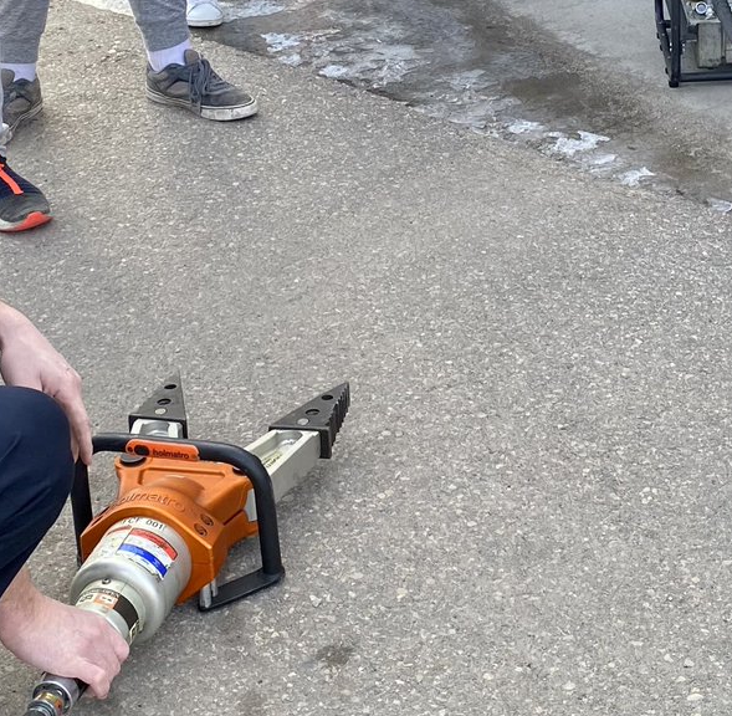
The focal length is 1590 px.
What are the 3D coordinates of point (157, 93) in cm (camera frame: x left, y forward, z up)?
(58, 445, 74)

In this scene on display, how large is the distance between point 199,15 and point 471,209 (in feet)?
5.26

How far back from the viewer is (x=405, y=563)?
8.67 feet

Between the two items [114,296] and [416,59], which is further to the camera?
[416,59]

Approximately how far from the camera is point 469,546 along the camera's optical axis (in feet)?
8.75

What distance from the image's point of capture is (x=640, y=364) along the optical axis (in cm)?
313

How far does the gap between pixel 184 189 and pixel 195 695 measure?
1856 millimetres

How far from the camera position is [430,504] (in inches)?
109

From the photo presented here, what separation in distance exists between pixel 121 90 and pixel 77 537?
7.51 feet

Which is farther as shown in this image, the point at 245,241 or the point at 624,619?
the point at 245,241

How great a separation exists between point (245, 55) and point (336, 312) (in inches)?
66.2

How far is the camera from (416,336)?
3.29 m

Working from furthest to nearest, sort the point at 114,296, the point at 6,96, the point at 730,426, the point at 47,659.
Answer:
the point at 6,96 > the point at 114,296 > the point at 730,426 > the point at 47,659

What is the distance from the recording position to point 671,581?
2.55m

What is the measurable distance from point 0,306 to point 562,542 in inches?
38.7

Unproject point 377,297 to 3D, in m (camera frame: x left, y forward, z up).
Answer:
(-0.02, 3.45, 0.13)

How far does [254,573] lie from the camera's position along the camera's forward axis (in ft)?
8.54

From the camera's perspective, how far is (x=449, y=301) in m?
3.41

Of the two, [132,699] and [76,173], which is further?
[76,173]

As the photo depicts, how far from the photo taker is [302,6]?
5.19 m

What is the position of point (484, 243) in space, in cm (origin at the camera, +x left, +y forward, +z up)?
(-27, 364, 26)

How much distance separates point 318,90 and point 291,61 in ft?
0.87

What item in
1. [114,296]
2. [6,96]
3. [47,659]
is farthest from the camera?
[6,96]
